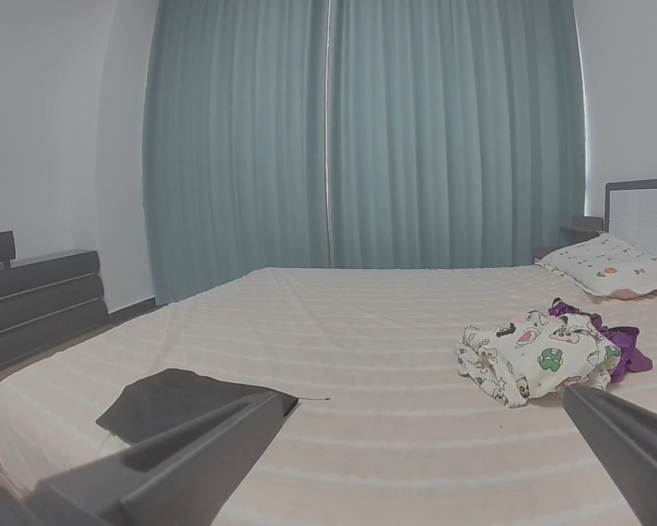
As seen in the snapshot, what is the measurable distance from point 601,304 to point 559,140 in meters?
1.309

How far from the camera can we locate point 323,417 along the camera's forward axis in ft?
1.689

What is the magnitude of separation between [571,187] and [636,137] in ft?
2.070

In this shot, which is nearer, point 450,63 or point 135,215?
point 450,63

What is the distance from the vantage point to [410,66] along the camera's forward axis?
169.6 cm

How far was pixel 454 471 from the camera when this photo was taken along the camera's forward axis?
34.8cm

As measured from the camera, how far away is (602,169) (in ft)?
4.146

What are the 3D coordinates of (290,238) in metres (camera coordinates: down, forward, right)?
(-0.168, 2.185, -0.267)

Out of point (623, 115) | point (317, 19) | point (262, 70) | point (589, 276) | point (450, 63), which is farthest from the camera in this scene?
point (262, 70)

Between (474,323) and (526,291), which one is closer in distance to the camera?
(474,323)

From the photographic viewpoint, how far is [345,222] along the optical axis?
2028 mm

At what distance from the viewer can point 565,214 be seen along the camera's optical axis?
157.9 cm

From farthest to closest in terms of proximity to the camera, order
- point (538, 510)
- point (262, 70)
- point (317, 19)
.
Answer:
point (262, 70) > point (317, 19) > point (538, 510)

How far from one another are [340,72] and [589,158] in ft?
5.627

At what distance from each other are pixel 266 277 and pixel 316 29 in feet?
5.441

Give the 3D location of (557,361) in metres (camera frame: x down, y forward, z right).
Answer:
(0.174, 0.412, 0.368)

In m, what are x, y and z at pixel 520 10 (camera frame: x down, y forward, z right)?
(-1.661, 1.368, 1.141)

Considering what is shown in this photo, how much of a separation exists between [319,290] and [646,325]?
1.185m

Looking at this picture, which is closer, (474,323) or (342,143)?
(474,323)

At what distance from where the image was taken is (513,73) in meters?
1.491

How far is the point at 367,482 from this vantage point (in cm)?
36.2

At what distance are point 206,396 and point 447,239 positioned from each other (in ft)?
5.431

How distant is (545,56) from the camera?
139.0 cm
